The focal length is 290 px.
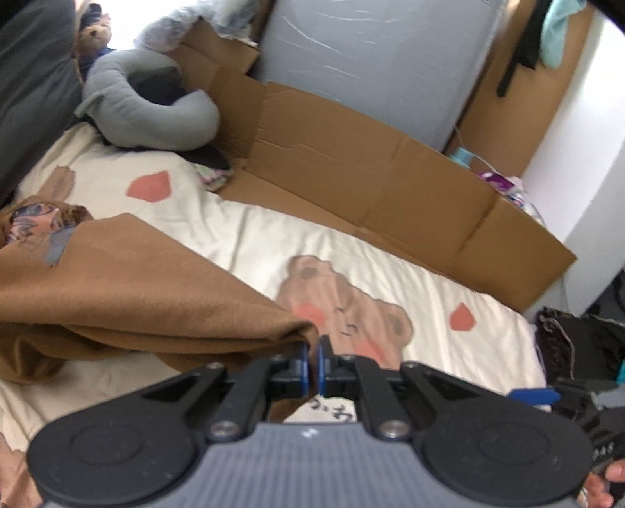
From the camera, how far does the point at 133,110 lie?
0.328 metres

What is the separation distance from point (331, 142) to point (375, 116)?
105mm

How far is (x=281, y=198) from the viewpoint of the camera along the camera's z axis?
586 mm

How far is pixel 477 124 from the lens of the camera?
0.620 metres

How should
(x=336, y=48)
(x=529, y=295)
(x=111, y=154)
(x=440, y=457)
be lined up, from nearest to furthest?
(x=440, y=457) < (x=111, y=154) < (x=336, y=48) < (x=529, y=295)

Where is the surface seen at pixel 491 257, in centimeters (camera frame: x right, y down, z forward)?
(37.6, -3.4, 50.7)

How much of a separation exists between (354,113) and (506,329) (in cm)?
51.2

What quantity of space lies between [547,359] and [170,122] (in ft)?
2.662

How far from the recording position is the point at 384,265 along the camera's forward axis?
488 millimetres

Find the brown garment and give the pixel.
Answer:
(136, 281)

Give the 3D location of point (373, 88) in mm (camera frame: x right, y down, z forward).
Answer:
(125, -360, 464)

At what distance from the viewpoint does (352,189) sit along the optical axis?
564 millimetres

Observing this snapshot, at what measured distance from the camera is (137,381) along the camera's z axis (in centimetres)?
22.4

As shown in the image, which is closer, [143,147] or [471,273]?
[143,147]

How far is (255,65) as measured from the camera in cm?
49.5

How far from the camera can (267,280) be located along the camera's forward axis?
370 millimetres

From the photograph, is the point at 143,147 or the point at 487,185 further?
the point at 487,185
